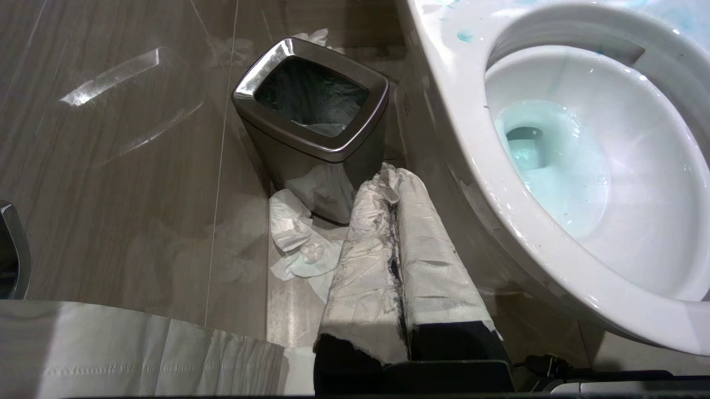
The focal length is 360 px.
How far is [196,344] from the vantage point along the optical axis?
0.749 feet

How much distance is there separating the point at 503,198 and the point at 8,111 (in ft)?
1.249

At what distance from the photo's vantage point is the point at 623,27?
1.599 feet

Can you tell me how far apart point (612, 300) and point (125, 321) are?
14.25 inches

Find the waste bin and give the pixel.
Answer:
[309,119]

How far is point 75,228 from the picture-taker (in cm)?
24.2

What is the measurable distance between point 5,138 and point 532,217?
0.398 metres

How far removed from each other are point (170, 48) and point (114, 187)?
0.668 feet

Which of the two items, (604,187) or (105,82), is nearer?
(105,82)

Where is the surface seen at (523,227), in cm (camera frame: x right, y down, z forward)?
(16.1, 2.7, 34.5)

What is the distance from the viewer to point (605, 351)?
677 millimetres

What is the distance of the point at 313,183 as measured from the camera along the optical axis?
66.0 centimetres

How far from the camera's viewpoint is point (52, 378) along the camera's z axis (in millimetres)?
130

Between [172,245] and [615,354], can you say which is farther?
[615,354]

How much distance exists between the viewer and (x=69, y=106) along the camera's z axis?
24.9 cm

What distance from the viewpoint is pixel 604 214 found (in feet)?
1.692

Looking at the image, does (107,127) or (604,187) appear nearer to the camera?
(107,127)

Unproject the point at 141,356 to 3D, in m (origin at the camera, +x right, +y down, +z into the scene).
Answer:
(-0.103, 0.076, 0.173)
